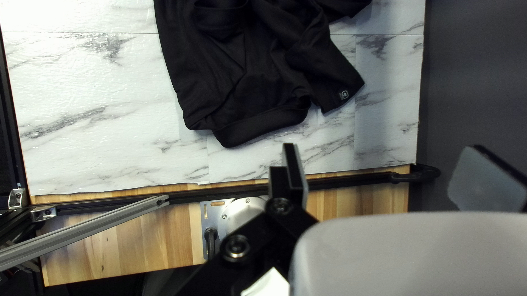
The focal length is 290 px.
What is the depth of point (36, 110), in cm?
47.7
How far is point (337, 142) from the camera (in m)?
0.602
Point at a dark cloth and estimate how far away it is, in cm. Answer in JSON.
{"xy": [257, 63], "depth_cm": 52.0}
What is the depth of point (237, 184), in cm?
57.3
